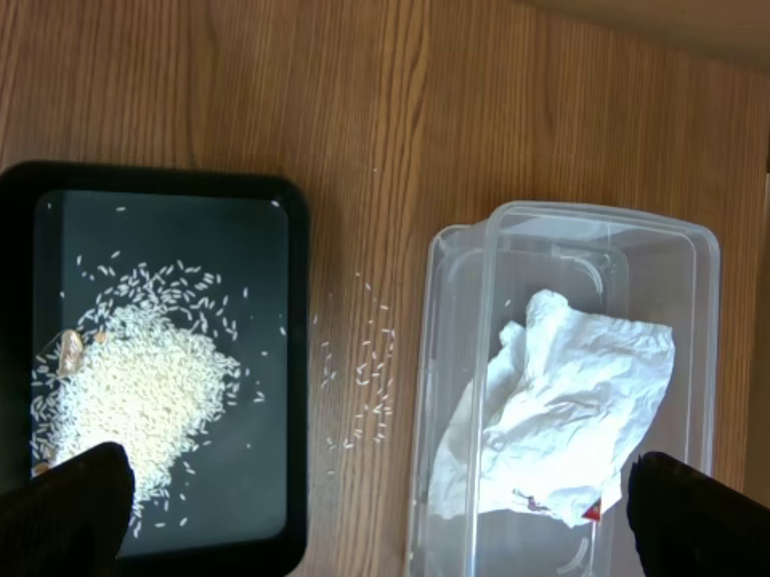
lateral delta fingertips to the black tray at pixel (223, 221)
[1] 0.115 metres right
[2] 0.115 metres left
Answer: 2
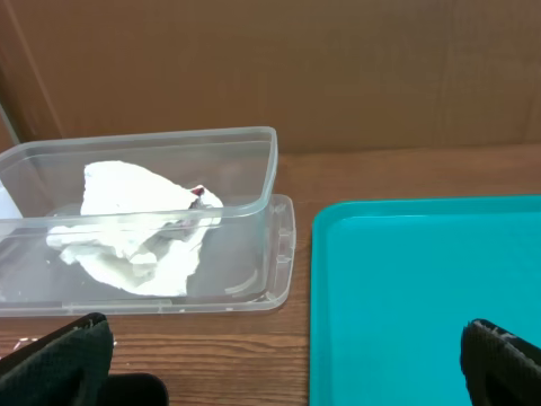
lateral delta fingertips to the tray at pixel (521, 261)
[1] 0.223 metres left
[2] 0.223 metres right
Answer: 2
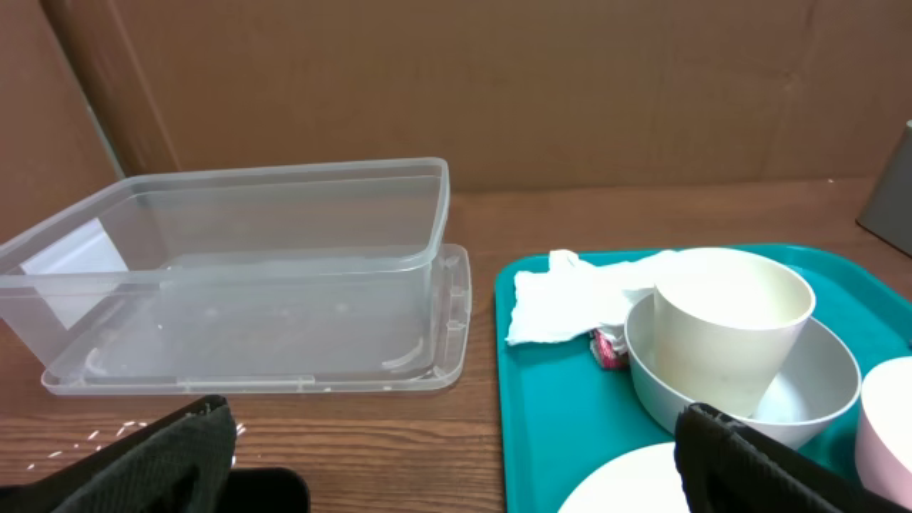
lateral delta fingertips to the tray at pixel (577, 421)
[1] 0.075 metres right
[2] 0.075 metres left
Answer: 1
